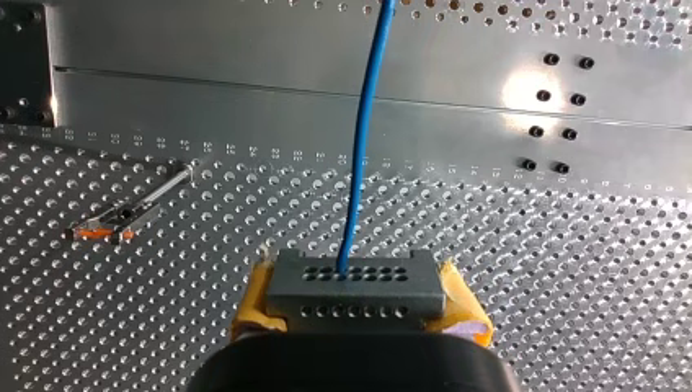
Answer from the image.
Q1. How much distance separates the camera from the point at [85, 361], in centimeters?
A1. Depth: 50.0 cm.

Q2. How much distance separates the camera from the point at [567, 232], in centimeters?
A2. Depth: 46.3 cm.

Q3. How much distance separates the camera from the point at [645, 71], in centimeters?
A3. Depth: 41.8 cm.

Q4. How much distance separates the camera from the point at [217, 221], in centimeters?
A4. Depth: 45.6 cm.

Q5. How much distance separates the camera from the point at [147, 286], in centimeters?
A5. Depth: 47.6 cm.

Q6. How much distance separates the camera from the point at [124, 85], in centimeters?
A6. Depth: 41.9 cm.

